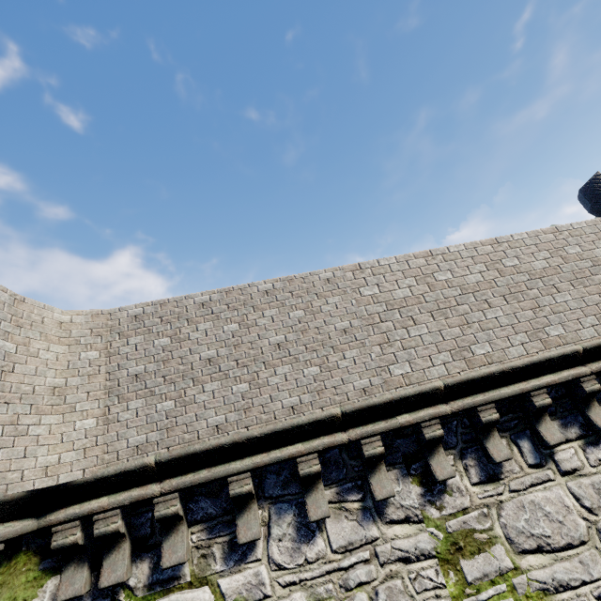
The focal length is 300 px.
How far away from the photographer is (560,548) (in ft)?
14.4

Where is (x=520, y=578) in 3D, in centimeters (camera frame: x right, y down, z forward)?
(309, 391, 422)

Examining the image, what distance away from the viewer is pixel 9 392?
12.3 ft

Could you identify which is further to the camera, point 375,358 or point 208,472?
point 375,358

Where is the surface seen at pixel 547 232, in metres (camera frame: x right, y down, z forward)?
(5.29, -1.46, 6.43)

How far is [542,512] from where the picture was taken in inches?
181

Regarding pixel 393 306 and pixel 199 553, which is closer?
pixel 199 553

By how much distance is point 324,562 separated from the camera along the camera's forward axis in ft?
13.7

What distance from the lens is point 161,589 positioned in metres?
3.97

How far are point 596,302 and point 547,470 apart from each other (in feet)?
10.8

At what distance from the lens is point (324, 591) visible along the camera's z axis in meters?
4.05

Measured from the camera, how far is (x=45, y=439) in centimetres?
396

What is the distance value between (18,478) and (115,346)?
1.92m

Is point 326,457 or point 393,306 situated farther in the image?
point 393,306

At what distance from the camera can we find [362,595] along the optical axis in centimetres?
405

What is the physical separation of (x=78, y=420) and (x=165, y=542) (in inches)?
81.5

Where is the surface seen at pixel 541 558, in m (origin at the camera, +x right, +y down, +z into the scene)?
(3.48, 3.72, 4.34)

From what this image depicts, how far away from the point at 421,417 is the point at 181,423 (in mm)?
3635

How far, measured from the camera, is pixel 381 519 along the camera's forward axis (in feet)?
14.6

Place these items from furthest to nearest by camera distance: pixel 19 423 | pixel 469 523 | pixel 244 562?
pixel 469 523
pixel 244 562
pixel 19 423

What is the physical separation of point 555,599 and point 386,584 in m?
2.35

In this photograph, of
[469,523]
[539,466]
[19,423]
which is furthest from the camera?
[539,466]

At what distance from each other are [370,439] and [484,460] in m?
2.00
